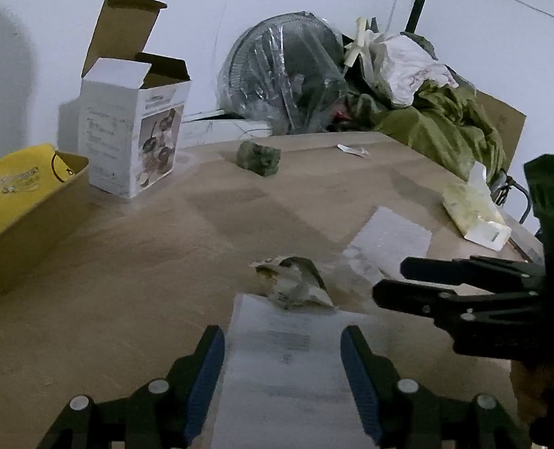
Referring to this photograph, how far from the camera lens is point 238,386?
0.147 m

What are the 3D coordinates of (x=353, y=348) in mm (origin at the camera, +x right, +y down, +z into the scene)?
(29, 47, 96)

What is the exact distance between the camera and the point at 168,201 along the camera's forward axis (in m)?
0.292

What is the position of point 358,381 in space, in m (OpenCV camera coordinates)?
(0.029, 0.054, 0.084)

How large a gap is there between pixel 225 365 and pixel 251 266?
3.76 inches

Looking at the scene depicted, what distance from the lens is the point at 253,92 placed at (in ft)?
2.287

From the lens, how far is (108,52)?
21.9 cm

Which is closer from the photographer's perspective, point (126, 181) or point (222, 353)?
point (222, 353)

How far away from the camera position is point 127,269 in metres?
0.203

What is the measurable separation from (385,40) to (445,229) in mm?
766

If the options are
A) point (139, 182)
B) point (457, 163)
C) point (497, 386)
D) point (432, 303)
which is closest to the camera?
point (432, 303)

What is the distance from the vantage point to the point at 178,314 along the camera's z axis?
182mm

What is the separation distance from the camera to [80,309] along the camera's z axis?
16.1 centimetres

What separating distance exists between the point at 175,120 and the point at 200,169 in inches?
3.46

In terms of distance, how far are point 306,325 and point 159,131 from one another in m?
0.245

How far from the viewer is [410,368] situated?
0.178 m

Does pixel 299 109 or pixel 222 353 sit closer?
pixel 222 353

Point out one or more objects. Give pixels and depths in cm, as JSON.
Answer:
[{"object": "tissue pack", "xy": [474, 214], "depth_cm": 35.3}, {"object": "wrapped fan", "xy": [285, 73], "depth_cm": 66.8}, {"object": "white foam sheet", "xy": [294, 396], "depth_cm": 14.9}]
